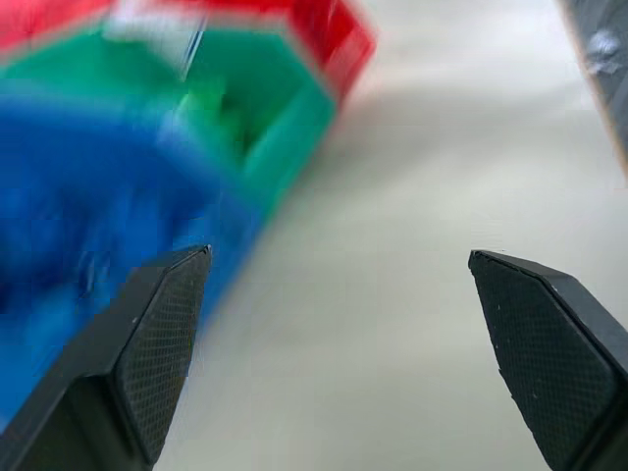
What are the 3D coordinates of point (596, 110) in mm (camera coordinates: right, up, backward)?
(231, 103, -313)

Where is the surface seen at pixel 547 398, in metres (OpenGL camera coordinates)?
(0.043, -0.030, -0.070)

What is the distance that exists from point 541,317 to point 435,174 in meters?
0.204

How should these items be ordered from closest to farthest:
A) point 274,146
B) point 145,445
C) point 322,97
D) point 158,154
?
point 145,445, point 158,154, point 274,146, point 322,97

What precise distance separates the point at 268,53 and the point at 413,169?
0.126 m

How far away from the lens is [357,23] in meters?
0.340

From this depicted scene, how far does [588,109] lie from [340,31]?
0.218 metres

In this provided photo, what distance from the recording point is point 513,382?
0.080 metres

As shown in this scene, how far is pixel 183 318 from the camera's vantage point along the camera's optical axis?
0.080m

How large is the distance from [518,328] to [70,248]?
0.701ft

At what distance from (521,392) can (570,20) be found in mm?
553

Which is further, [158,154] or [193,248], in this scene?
[158,154]

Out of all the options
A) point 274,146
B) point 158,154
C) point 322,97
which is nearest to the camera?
point 158,154

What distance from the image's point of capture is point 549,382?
0.069m

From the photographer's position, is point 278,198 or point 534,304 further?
point 278,198

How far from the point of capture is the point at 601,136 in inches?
11.24

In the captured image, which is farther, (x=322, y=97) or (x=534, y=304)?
(x=322, y=97)

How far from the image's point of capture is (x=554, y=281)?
7.4cm

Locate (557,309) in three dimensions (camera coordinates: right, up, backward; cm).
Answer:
(4.3, -1.3, -6.8)

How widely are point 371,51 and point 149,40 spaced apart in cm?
18.6

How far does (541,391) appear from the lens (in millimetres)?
71

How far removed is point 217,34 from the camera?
0.264 meters

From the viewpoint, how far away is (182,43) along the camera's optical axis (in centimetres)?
27.7
